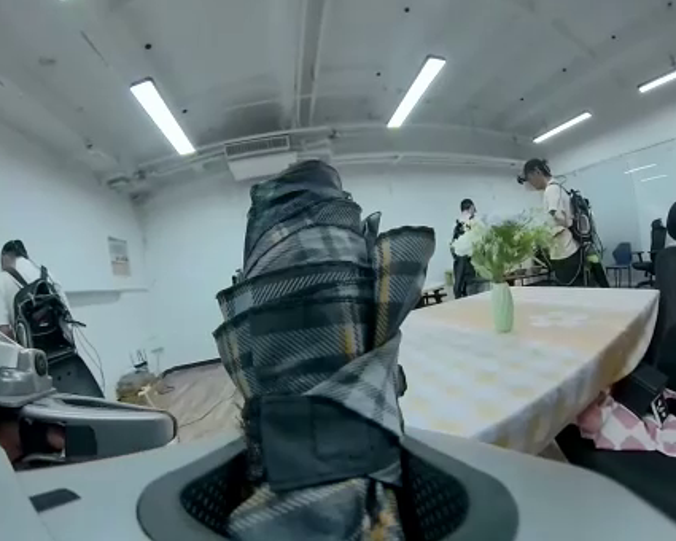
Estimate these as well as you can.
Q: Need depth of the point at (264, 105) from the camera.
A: 310.3 cm.
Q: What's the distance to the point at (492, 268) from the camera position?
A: 57.9 cm.
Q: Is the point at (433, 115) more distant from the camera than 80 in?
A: Yep.
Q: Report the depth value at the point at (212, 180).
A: 389.0 cm.
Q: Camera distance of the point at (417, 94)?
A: 255.8 cm.
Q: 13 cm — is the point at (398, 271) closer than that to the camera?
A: Yep.
